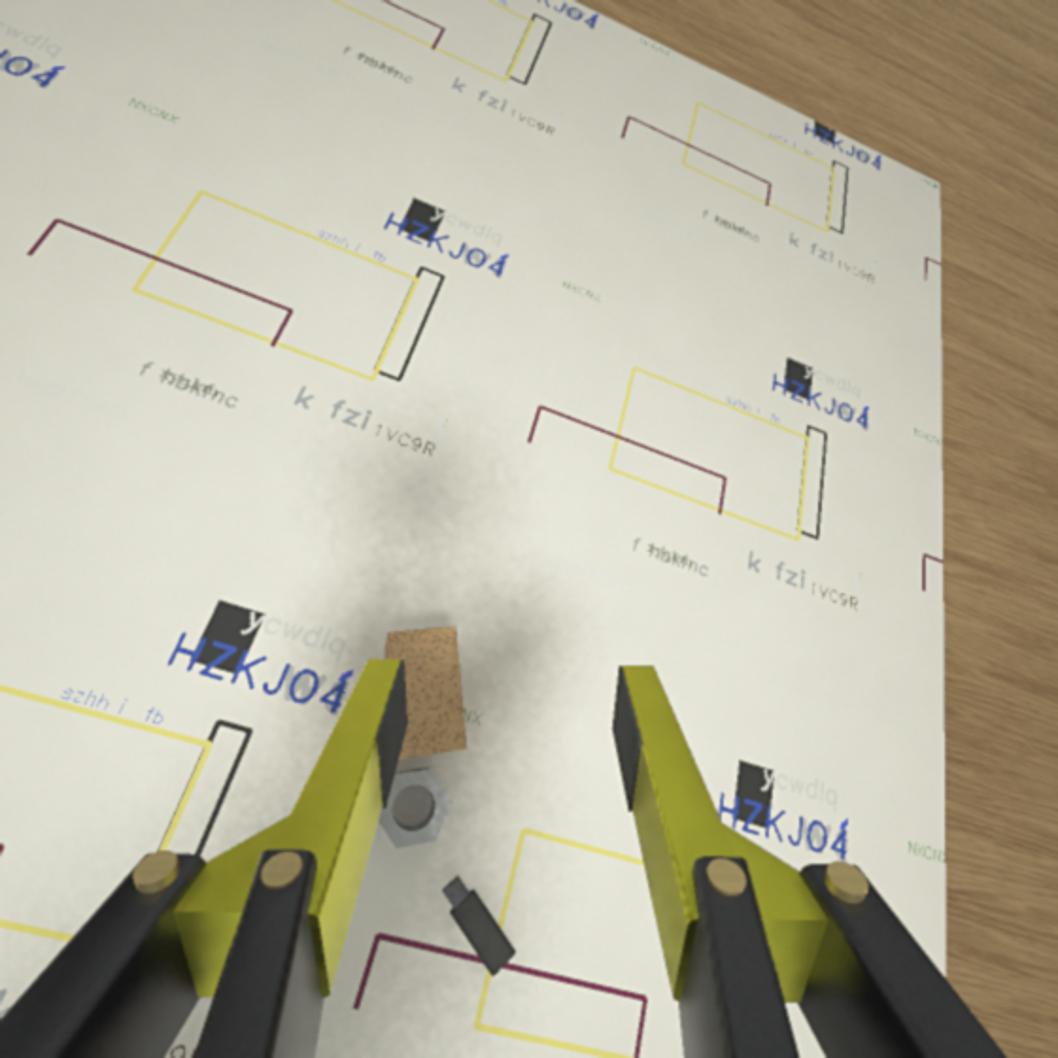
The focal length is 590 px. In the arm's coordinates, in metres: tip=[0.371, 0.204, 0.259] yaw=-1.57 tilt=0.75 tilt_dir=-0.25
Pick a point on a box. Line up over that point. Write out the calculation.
Box: at (429, 690)
Going straight down, the gripper lands at: (425, 713)
Error right in the image ≈ 0.002 m
Error up in the image ≈ 0.012 m
Image right, in the arm's axes = (cos(yaw), sin(yaw)) = (cos(-1.57), sin(-1.57)) = (0.001, -1.000)
Image up, in the arm's axes = (-sin(yaw), cos(yaw)) = (1.000, 0.001)
Move = error right × image right + error up × image up = 0.002 × (0.001, -1.000) + 0.012 × (1.000, 0.001) = (0.012, -0.002) m
New position = tip + move = (0.371, 0.204) + (0.012, -0.002) = (0.383, 0.202) m
Length of the move = √(0.012² + (-0.002)²) = 0.012 m
Lined up already (within 0.02 m)? 0.012 < 0.02, so yes
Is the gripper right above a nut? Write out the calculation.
Nut: at (427, 824)
Going straight down, the gripper lands at: (425, 713)
Error right in the image ≈ 0.012 m
Error up in the image ≈ -0.059 m
Image right, in the arm's axes = (cos(yaw), sin(yaw)) = (cos(-1.57), sin(-1.57)) = (0.001, -1.000)
Image up, in the arm's axes = (-sin(yaw), cos(yaw)) = (1.000, 0.001)
Move = error right × image right + error up × image up = 0.012 × (0.001, -1.000) + (-0.059) × (1.000, 0.001) = (-0.059, -0.012) m
New position = tip + move = (0.371, 0.204) + (-0.059, -0.012) = (0.312, 0.192) m
Length of the move = √((-0.059)² + (-0.012)²) = 0.060 m
Lined up (within 0.02 m)? 0.060 ≥ 0.02, so no
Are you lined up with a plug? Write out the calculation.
Plug: at (478, 926)
Going straight down, the gripper lands at: (425, 713)
Error right in the image ≈ 0.046 m
Error up in the image ≈ -0.114 m
Image right, in the arm's axes = (cos(yaw), sin(yaw)) = (cos(-1.57), sin(-1.57)) = (0.001, -1.000)
Image up, in the arm's axes = (-sin(yaw), cos(yaw)) = (1.000, 0.001)
Move = error right × image right + error up × image up = 0.046 × (0.001, -1.000) + (-0.114) × (1.000, 0.001) = (-0.114, -0.046) m
New position = tip + move = (0.371, 0.204) + (-0.114, -0.046) = (0.257, 0.158) m
Length of the move = √((-0.114)² + (-0.046)²) = 0.123 m
Lined up (within 0.02 m)? 0.123 ≥ 0.02, so no
